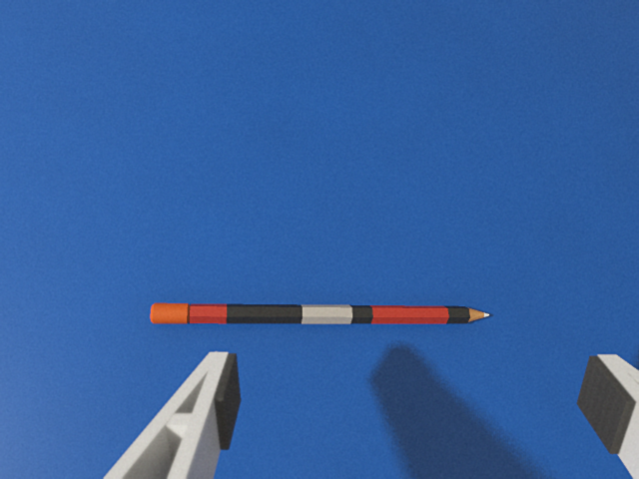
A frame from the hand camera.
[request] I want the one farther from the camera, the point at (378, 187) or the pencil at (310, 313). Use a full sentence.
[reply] Checking the point at (378, 187) against the pencil at (310, 313), the farther from the camera turns out to be the point at (378, 187).
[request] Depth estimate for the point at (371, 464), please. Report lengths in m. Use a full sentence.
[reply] The z-distance from the camera to the point at (371, 464) is 0.183 m.
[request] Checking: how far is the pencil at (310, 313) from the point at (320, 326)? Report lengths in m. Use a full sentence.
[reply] The distance from the pencil at (310, 313) to the point at (320, 326) is 0.010 m.
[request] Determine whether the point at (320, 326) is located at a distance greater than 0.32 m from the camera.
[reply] No.
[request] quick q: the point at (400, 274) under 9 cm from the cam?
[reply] No.
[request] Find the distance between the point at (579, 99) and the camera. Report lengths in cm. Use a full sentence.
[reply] From the lens, the point at (579, 99) is about 28.7 cm away.
